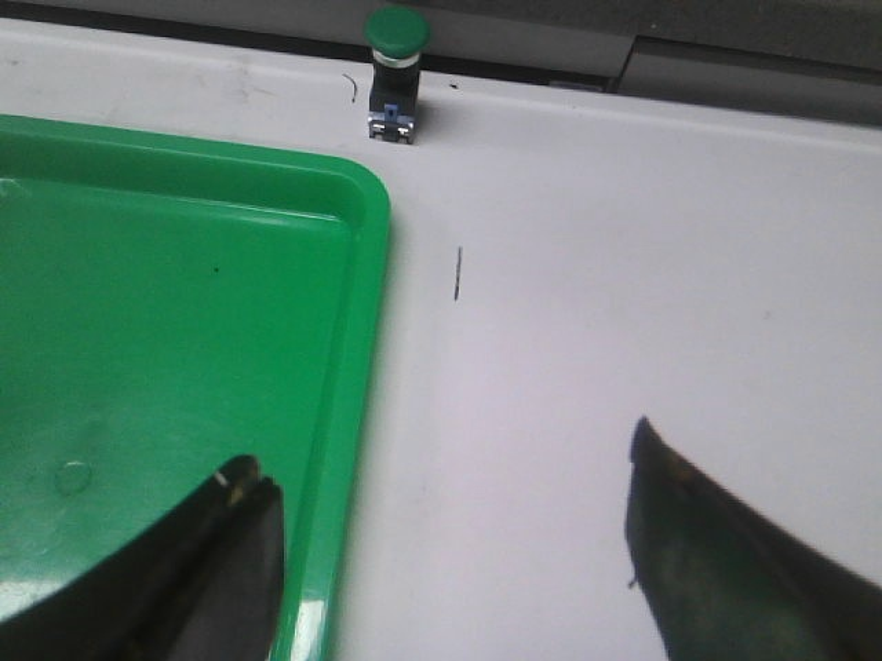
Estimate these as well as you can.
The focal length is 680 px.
tool-frame planar end effector move to the green cap:
left 2.9 centimetres / up 8.6 centimetres
the green tray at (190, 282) left-right offset from the jaws:
left 14.2 centimetres
depth to the green cap:
38.9 centimetres
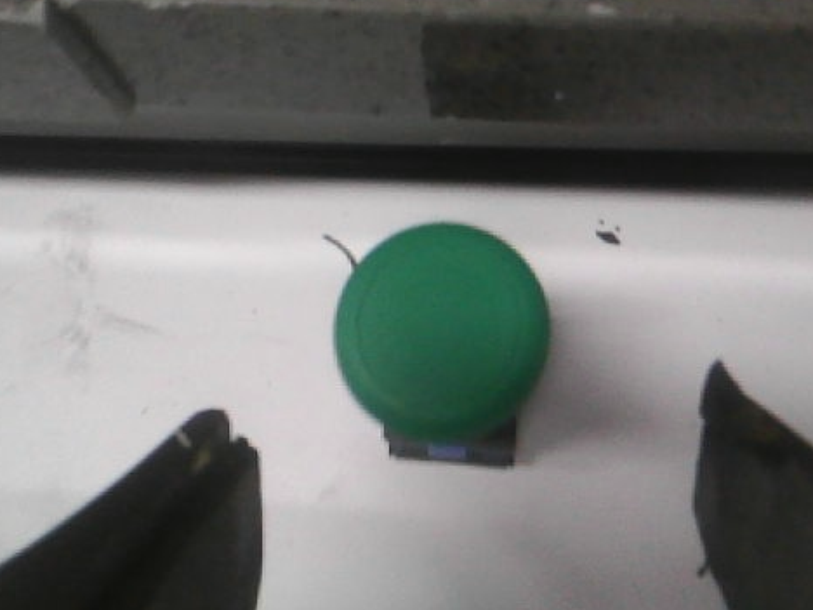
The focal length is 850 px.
tool-frame planar end effector move to the green cap:
left 0.5 centimetres / up 0.4 centimetres
depth to the green cap:
15.1 centimetres
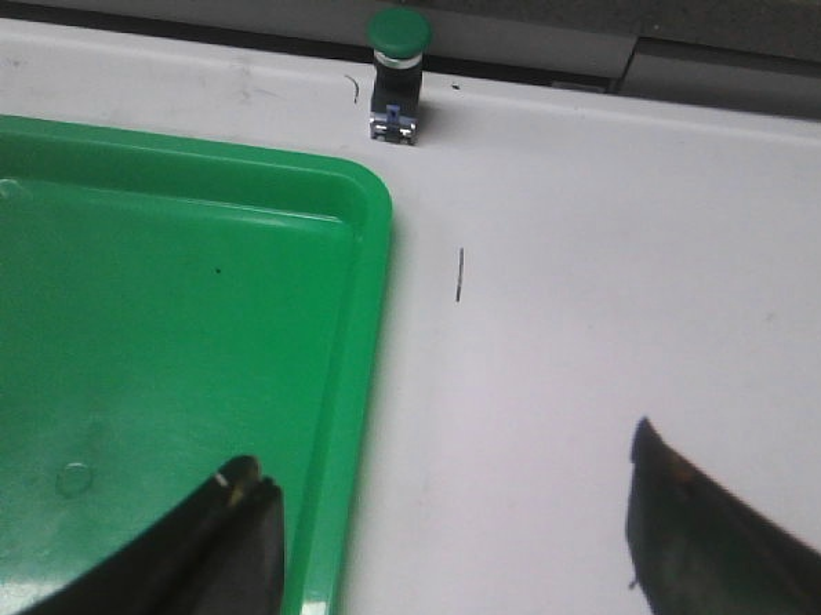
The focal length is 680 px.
tool-frame planar end effector move to the green cap:
left 2.6 centimetres / up 8.4 centimetres
depth to the green cap:
38.8 centimetres
